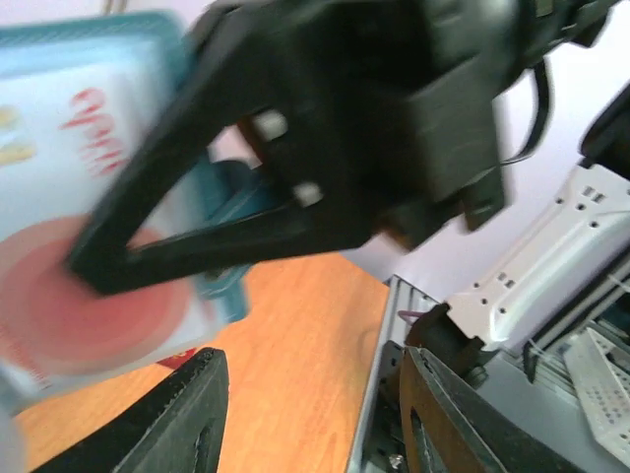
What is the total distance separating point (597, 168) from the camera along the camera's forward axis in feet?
1.10

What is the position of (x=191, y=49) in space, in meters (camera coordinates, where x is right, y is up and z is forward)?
(-0.031, 0.047, 0.098)

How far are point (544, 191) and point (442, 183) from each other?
2.123ft

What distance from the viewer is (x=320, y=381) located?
44.9cm

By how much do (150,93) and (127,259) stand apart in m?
0.04

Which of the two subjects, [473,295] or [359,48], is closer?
[359,48]

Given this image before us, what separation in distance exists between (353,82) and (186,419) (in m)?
0.08

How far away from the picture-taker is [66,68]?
0.271 ft

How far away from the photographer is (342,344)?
52.2 cm

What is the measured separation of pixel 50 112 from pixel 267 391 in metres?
0.37

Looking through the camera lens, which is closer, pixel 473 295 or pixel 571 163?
pixel 473 295

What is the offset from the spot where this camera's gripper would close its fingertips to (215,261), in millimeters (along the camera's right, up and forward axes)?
(-28, 26, 13)

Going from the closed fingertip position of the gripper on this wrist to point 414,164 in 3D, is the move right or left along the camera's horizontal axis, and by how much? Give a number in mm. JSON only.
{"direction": "right", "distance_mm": 22}

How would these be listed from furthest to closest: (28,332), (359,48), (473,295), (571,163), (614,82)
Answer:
(571,163) → (614,82) → (473,295) → (28,332) → (359,48)

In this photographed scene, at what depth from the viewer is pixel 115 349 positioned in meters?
0.12

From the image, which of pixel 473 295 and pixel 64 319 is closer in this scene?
pixel 64 319

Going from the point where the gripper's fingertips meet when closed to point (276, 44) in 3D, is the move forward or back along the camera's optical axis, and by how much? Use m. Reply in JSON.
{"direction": "back", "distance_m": 0.019}

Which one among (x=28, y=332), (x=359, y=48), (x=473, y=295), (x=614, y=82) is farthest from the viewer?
(x=614, y=82)

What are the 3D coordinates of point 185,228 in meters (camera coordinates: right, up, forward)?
(-0.037, 0.002, 0.112)

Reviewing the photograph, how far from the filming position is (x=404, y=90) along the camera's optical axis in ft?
0.24

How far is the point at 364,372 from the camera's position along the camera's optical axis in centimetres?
49.9

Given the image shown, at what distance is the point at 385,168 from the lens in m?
0.10

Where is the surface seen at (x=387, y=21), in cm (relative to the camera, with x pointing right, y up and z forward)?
(1.4, 3.9, 7.1)

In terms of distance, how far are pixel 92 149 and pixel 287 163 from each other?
0.05 meters

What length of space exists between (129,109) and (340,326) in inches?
19.48

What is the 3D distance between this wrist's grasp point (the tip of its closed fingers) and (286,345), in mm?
389

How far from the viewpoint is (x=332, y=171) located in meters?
0.10
